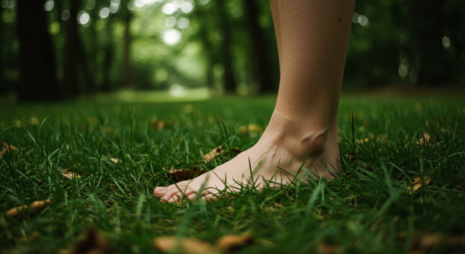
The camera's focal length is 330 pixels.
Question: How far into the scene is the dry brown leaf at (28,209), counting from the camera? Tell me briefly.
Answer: The z-distance from the camera to the dry brown leaf at (28,209) is 385 mm.

